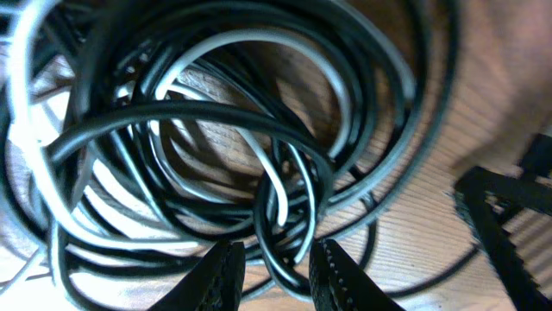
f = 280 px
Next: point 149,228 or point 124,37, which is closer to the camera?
From the camera's viewpoint, the closer of point 149,228 and point 124,37 is point 124,37.
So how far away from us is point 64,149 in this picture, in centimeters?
In camera coordinates, point 64,149 has a depth of 7 cm.
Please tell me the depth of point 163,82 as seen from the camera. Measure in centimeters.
The z-distance from the camera to point 163,82 is 8 cm.
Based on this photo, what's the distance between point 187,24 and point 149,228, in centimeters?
Point 149,228 lies at a distance from point 187,24 of about 9 cm.
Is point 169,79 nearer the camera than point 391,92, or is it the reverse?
When point 169,79 and point 391,92 are compared by distance to the camera, the closer is point 169,79.
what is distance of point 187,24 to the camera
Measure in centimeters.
Point 187,24 has a depth from the camera of 8 cm.
